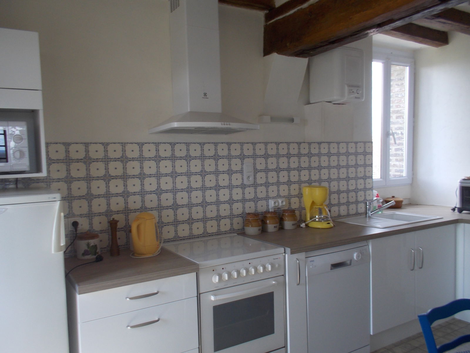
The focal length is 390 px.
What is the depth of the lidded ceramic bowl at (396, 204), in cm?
420.5
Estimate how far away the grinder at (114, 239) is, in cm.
238.8
